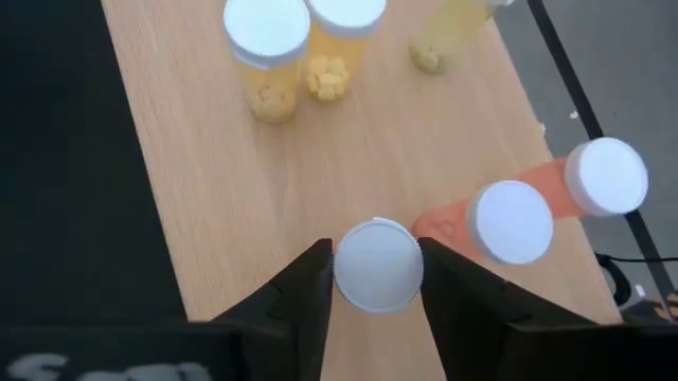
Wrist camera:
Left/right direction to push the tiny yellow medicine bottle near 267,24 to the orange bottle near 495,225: right.
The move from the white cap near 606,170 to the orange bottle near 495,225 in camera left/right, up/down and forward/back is 4.3 centimeters left, 1.8 centimeters down and 1.0 centimeters back.
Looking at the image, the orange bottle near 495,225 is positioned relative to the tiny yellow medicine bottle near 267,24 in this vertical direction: down.
